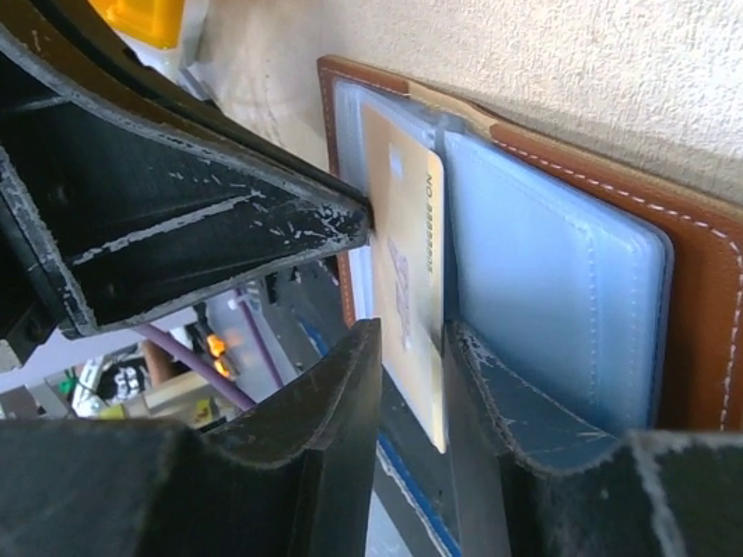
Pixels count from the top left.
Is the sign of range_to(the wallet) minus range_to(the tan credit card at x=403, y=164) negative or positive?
negative
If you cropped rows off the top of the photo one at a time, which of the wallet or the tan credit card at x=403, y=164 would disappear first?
the tan credit card
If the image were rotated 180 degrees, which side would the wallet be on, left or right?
left
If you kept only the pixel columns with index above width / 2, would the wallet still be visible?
yes
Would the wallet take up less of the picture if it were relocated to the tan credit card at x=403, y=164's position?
yes
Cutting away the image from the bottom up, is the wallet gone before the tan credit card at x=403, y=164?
yes
